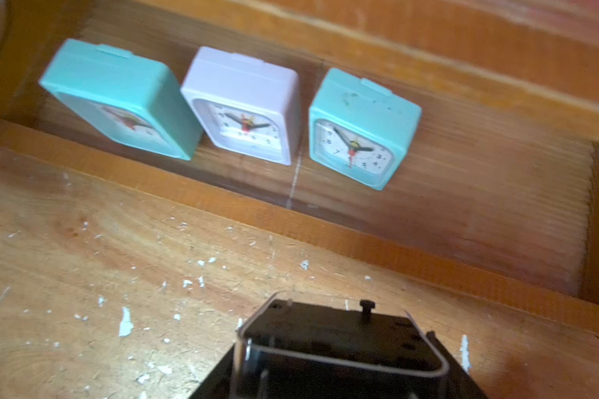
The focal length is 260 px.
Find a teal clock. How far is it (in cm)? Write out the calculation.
Pixel: (362, 120)
Edge pixels: (310, 105), (407, 151)
Size in the image = √((407 - 310)² + (151 - 105)²) = 107 px
Physical size ≈ 5.9 cm
Distance = focal length × physical size / size in the image = 260 × 5.9 / 107 = 14.3 cm
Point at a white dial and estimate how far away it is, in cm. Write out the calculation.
Pixel: (246, 127)
Edge pixels: (213, 119), (279, 136)
Size in the image = √((279 - 213)² + (136 - 119)²) = 68 px
Physical size ≈ 4.3 cm
Distance = focal length × physical size / size in the image = 260 × 4.3 / 68 = 16.4 cm
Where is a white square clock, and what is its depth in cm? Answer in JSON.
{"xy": [241, 93], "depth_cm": 14.5}
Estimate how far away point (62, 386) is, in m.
0.184
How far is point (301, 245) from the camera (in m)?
0.211
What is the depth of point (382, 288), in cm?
20.8
